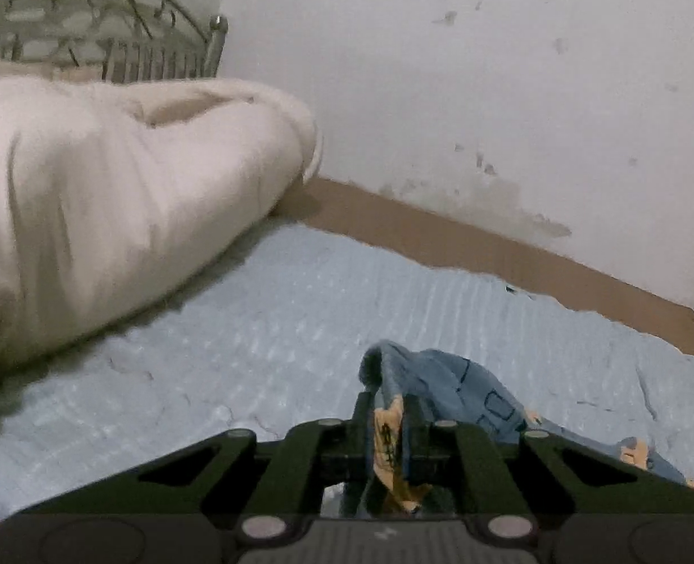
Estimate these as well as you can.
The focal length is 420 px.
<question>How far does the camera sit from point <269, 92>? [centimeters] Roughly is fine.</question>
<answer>Approx. 80 cm</answer>
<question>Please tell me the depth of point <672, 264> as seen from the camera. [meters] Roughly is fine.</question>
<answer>Approx. 1.19 m</answer>
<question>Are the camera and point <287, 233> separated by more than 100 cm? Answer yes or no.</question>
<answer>No</answer>
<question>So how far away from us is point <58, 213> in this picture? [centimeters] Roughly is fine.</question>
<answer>Approx. 25 cm</answer>
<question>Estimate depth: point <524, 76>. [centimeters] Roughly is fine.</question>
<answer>Approx. 121 cm</answer>
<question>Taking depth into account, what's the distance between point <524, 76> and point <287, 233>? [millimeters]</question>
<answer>Approx. 1068 mm</answer>
